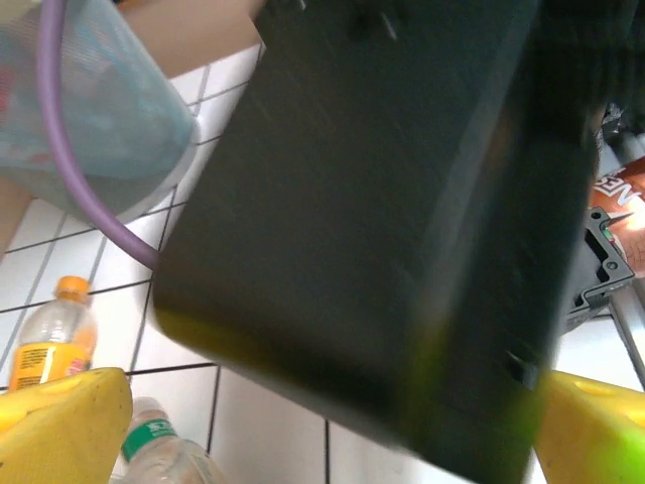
**Question:** What is the true 3D distance from the spot at x=86, y=388 to the spot at x=181, y=125? Report lengths in cm. No need to be exact.
**Answer:** 47

**Question:** What is the true 3D distance from the spot at x=378, y=461 to the spot at x=209, y=129? Report lengths in cm. No need to be exact.
**Answer:** 45

**Question:** What is the true 3D distance from the spot at x=321, y=420 to the spot at x=636, y=361? Report lengths in cm. No need to be exact.
**Answer:** 21

**Question:** Work out how far the spot at x=181, y=125 is from the camera's viewpoint. Report lengths in cm. No need to be exact.
**Answer:** 50

**Question:** Is the spot at x=378, y=461 nearer to the point the photo was taken from than the spot at x=86, y=388?
**Answer:** No

**Question:** What's the z-distance of the spot at x=209, y=129 from the camera? Report lengths in cm. No need to be exact.
**Answer:** 54

